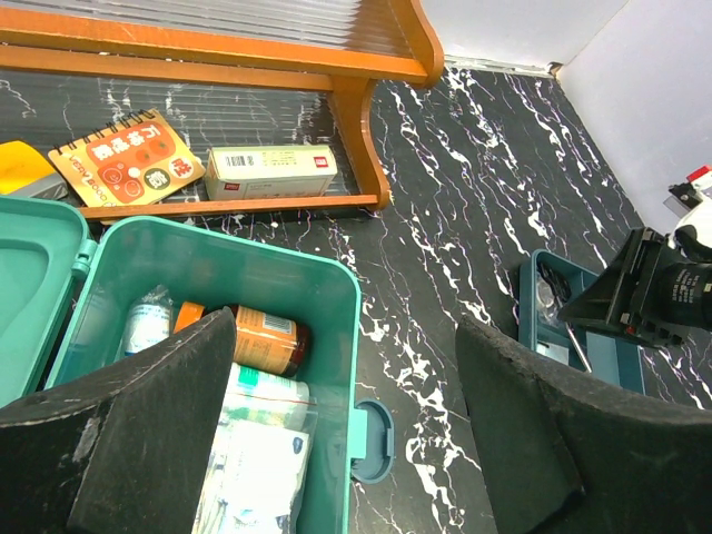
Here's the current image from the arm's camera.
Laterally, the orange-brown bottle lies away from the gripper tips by 6 centimetres left.
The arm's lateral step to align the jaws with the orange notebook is 19 centimetres left.
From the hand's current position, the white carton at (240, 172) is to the left.
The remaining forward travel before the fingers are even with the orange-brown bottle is 9 centimetres.
